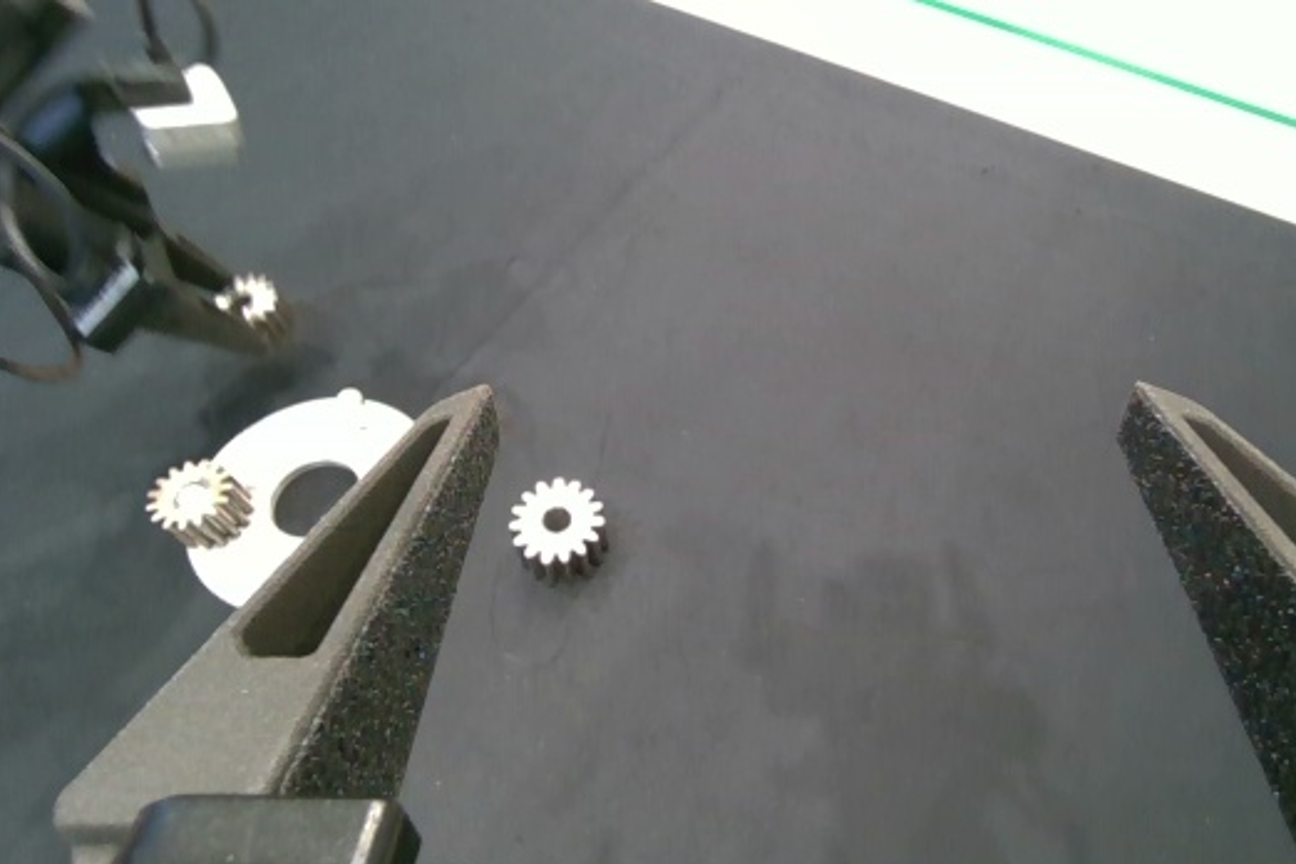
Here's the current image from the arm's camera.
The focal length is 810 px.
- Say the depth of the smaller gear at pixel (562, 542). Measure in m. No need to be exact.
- Close to 0.43 m.
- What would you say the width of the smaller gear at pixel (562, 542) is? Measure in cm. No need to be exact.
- My estimate is 5 cm.
